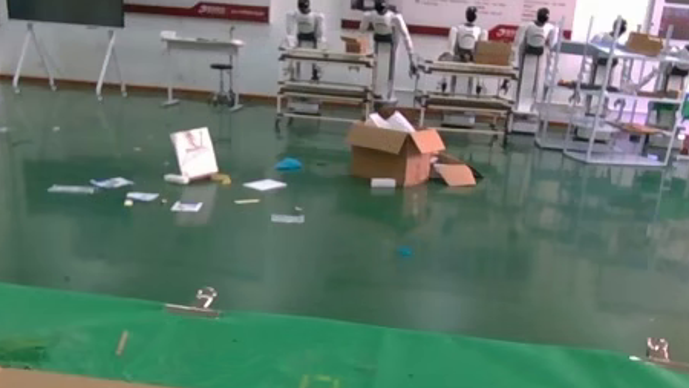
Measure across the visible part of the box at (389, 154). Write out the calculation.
Physical span ≈ 57.7 cm
Opposite edges: (353, 151), (430, 159)
Span in pixels = √((430 − 353)² + (159 − 151)²) = 77 px
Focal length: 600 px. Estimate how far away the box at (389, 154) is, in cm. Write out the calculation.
Depth = focal length × physical span ÷ span in pixels = 600 × 57.7 ÷ 77 = 449.6 cm
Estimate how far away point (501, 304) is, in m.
2.746
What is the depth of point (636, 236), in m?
3.702
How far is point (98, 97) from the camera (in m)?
6.399
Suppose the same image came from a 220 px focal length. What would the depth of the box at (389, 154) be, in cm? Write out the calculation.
Depth = focal length × physical span ÷ span in pixels = 220 × 57.7 ÷ 77 = 164.9 cm
